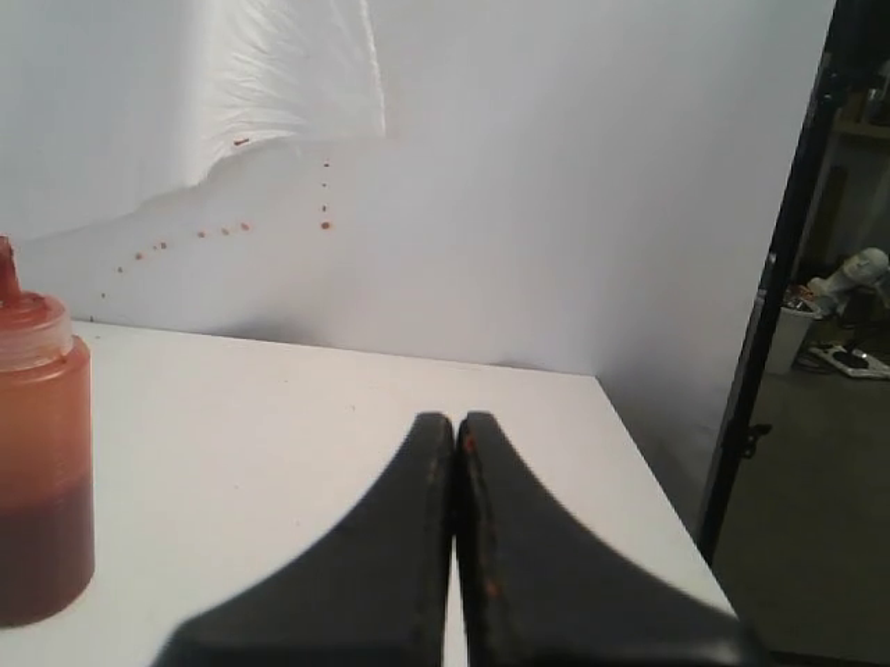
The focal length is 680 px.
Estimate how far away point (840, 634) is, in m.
1.71
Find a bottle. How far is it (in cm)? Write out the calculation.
Pixel: (41, 460)
Endpoints: (47, 296), (47, 617)
Span in pixels = 617 - 296 = 321 px
True span ~ 18.2 cm
Depth = focal length * true span / span in pixels = 680 * 18.2 / 321 = 38.6 cm
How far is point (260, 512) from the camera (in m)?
0.50
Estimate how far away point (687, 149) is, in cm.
73.9
